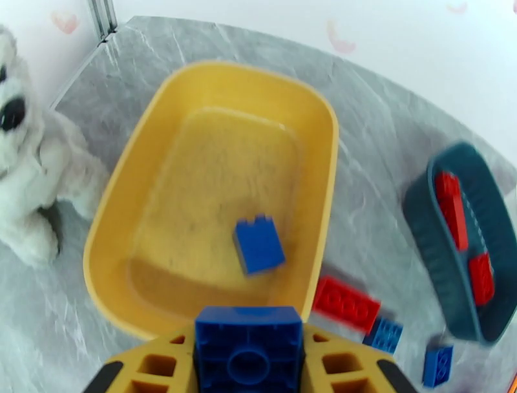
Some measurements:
### Quick check: the yellow container located at (x=213, y=71) or the blue lego located at (x=249, y=342), which is closer to the claw?
the blue lego

